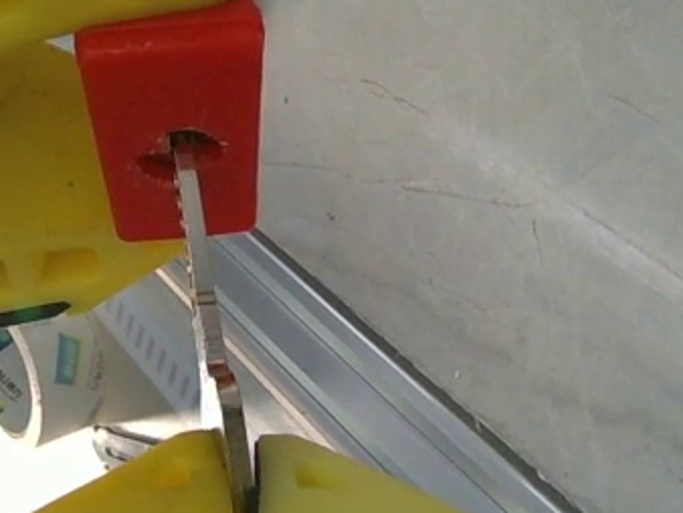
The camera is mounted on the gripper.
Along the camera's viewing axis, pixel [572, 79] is 10.4 in out.
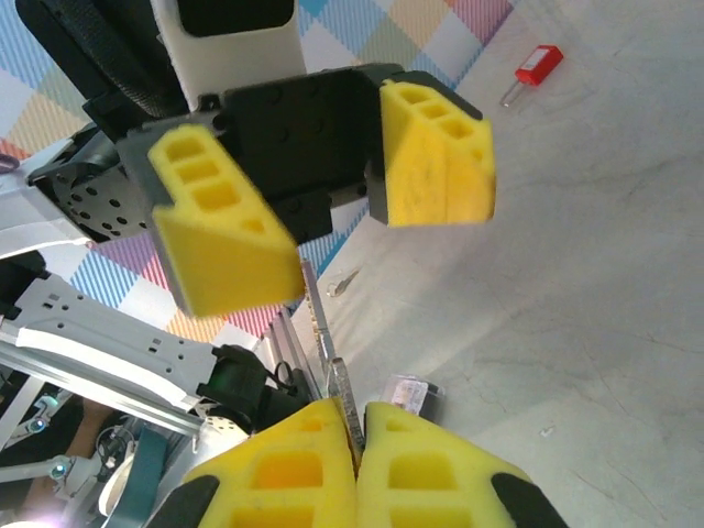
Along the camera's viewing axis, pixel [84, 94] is 8.8 in out.
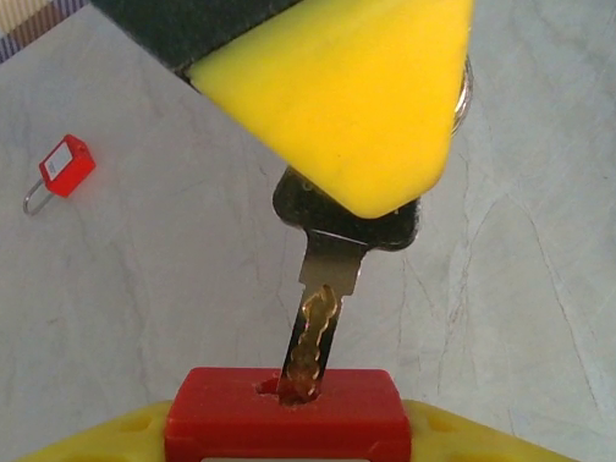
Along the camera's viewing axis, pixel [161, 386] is 12.9 in out.
